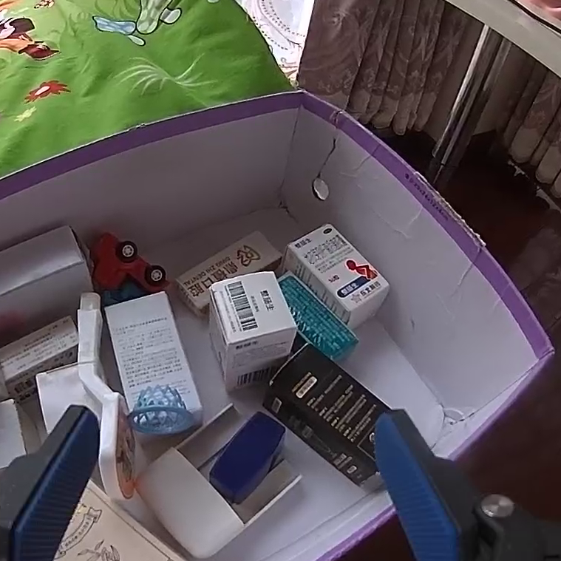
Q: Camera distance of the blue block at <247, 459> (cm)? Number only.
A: 24
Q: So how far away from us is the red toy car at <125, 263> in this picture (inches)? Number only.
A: 12
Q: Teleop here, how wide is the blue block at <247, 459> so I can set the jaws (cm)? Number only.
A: 3
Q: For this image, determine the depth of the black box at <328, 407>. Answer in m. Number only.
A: 0.25
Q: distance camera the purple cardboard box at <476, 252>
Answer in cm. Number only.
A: 23
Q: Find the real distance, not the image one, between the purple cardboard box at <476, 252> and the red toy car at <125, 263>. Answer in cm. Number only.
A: 22
